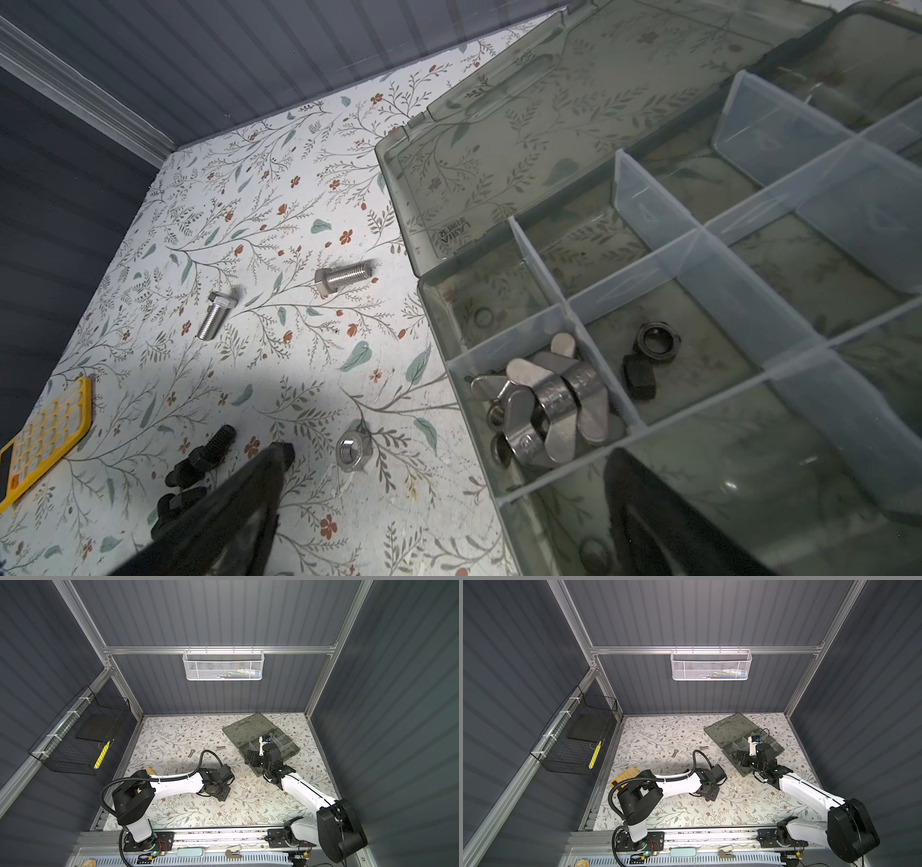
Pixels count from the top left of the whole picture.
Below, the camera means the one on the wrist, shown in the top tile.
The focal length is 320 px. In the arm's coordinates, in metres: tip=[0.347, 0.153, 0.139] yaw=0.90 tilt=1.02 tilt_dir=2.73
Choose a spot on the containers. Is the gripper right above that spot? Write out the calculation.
Containers: pixel (699, 349)
Spot straight below the gripper: (511, 465)
Error right in the image ≈ 0.110 m
Error up in the image ≈ 0.054 m
Image right, in the arm's axes = (cos(yaw), sin(yaw)) = (cos(0.90), sin(0.90)) = (0.622, 0.783)
Image up, in the arm's axes = (-sin(yaw), cos(yaw)) = (-0.783, 0.622)
Move = error right * image right + error up * image up = 0.110 * (0.622, 0.783) + 0.054 * (-0.783, 0.622) = (0.026, 0.120) m
Goal = tip + move = (0.347, 0.153) + (0.026, 0.120) = (0.373, 0.273) m
Length of the move = sqrt(0.026^2 + 0.120^2) = 0.123 m
Lined up (within 0.02 m)? 0.123 >= 0.02, so no
